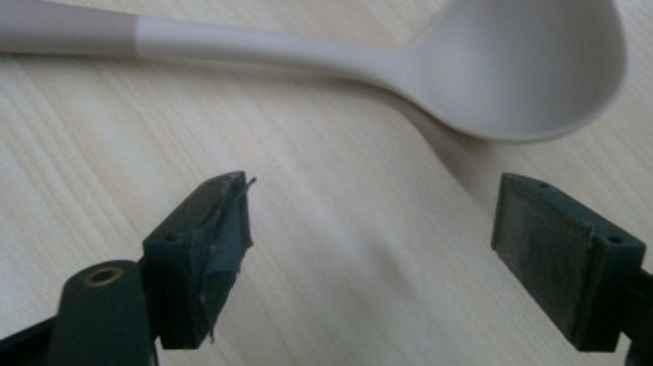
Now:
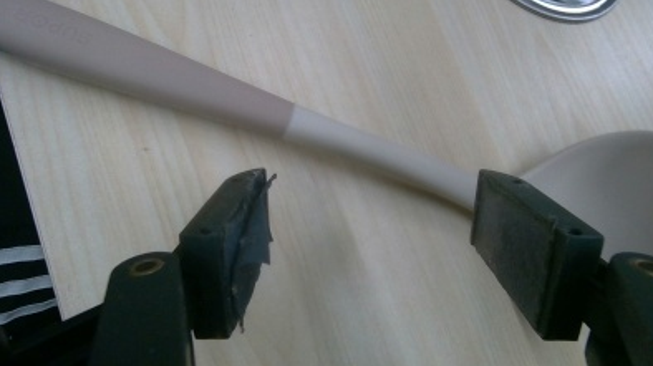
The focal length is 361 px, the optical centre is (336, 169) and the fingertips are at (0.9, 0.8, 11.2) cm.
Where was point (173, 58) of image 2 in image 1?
out of view
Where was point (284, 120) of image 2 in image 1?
[129, 33]
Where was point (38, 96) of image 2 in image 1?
out of view
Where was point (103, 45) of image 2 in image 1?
out of view
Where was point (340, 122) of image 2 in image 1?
[199, 22]
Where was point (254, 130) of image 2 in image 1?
[106, 54]
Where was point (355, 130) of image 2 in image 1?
[218, 27]
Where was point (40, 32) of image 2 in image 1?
out of view
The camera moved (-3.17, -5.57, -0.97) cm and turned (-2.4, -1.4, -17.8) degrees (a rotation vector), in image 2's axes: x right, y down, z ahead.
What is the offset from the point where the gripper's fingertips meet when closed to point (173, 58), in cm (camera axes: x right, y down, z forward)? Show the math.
In image 1: out of view, so can't triangulate
Estimated depth: about 13.4 cm
Right of the camera = (x - centre x) * depth / focal length = (173 - 336) * 13.4 / 361 = -6.1 cm
Down from the camera = (y - centre y) * depth / focal length = (58 - 169) * 13.4 / 361 = -4.1 cm
Offset = (right, down, depth) - fingertips = (-6.1, -4.1, 13.4) - (0.9, 0.8, 11.2) = (-7.0, -4.9, 2.2) cm
Is that point where the fingertips would close? no
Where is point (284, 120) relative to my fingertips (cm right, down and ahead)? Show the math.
In image 1: (129, 33)
Lens distortion: small
With the camera's turn undone = (129, 33) rotated by (2.4, 1.4, 17.8) degrees = (190, -39)
Disparity in y = -39 - 120 = -159 px
Pixels from centre = -39 - 169 = -208 px
Depth = (focal length * move down - pixels from centre * move ahead) / disparity = (361 * (-5.57) - (-208) * (-0.97)) / (-159) = (-2010.77 - 201.76) / (-159) = -2212.53 / (-159) = 13.9 cm
Right of the camera = (x - centre x) * depth / focal length = (284 - 336) * 13.9 / 361 = -2.0 cm
Down from the camera = (y - centre y) * depth / focal length = (120 - 169) * 13.9 / 361 = -1.9 cm
Offset = (right, down, depth) - fingertips = (-2.0, -1.9, 13.9) - (0.9, 0.8, 11.2) = (-2.9, -2.7, 2.7) cm
Is that point where the fingertips would close? no
